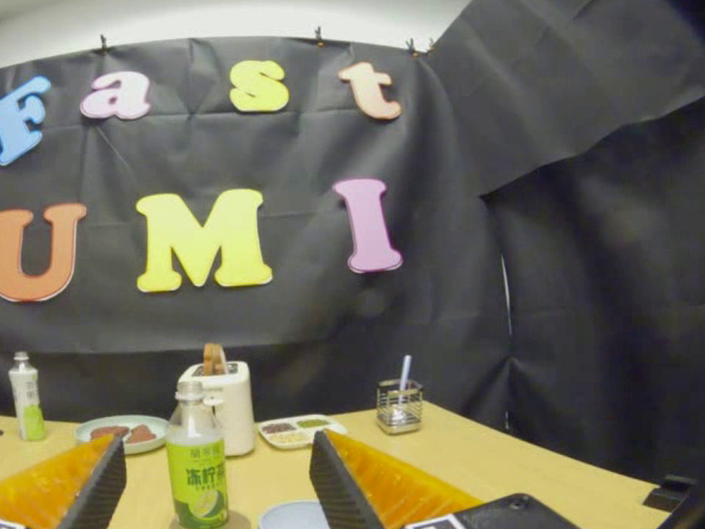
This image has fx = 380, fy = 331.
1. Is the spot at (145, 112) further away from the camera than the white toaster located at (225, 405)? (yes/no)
Yes
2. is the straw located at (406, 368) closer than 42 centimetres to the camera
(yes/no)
No
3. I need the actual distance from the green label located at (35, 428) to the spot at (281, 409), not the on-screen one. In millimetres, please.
Roughly 589 millimetres in a straight line.
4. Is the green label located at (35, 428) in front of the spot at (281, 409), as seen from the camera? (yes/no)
Yes
